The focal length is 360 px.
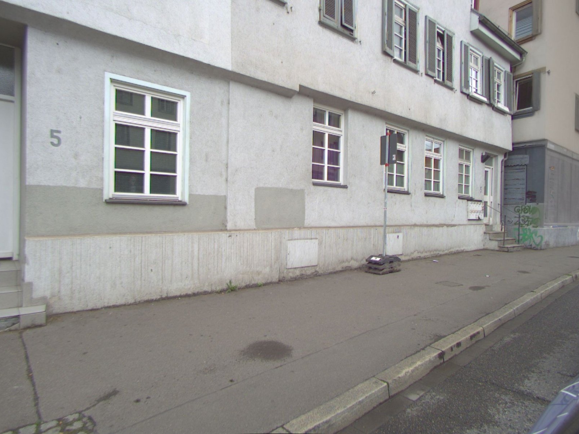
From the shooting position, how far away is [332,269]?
7549mm

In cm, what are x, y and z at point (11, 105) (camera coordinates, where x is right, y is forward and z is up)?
(-384, 488, 149)

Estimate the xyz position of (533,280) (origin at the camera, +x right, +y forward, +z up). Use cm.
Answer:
(487, 727, -121)

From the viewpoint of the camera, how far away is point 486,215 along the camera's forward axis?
13.3 metres

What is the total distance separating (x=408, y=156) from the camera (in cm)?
976

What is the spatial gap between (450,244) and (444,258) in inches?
48.8

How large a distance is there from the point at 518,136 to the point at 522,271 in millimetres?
8063

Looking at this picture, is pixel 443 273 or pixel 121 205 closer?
pixel 121 205

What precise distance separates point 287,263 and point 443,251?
19.9ft

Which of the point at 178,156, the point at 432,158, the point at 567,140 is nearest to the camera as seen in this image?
the point at 178,156

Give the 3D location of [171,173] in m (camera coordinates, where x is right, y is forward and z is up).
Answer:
(-1.83, 5.52, 0.66)

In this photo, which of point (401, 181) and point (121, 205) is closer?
point (121, 205)

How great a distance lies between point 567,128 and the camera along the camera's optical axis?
14.0 meters

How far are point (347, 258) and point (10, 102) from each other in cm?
641

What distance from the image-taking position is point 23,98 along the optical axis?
173 inches

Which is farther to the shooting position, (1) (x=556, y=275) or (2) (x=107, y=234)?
(1) (x=556, y=275)

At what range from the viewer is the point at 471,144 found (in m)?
12.0

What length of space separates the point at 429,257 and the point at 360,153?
3.80 meters

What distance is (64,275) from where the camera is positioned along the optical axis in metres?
4.38

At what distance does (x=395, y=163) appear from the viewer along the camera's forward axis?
9.40 metres

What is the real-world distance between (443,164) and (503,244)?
12.3ft

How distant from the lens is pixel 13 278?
4.28m

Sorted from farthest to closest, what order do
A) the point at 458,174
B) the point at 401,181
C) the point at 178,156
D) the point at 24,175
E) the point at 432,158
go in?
the point at 458,174 > the point at 432,158 > the point at 401,181 > the point at 178,156 > the point at 24,175
